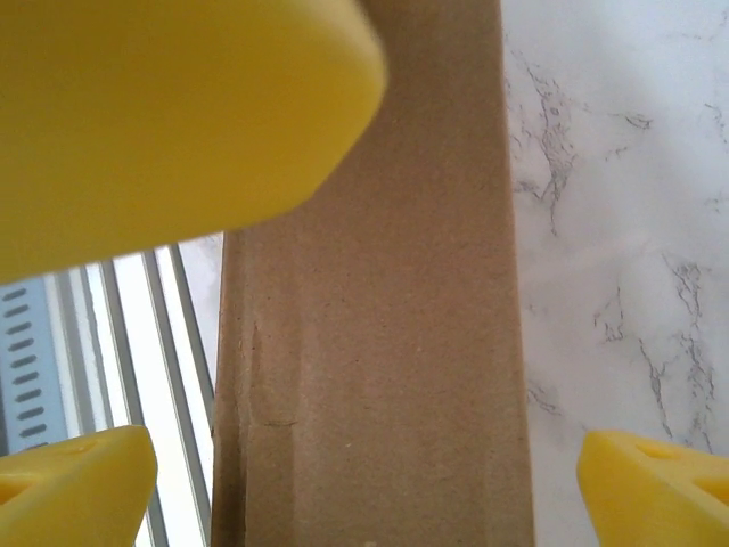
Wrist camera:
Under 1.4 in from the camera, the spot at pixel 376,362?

no

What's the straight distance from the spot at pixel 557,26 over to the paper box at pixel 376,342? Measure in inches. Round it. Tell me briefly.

Estimated: 10 in.

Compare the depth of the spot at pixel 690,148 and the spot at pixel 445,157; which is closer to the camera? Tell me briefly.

The spot at pixel 445,157 is in front.

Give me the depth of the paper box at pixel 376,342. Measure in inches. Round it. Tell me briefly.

It's roughly 3 in from the lens.

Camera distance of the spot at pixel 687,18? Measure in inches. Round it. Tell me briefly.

I'd estimate 10 in.

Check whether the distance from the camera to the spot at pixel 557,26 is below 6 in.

no

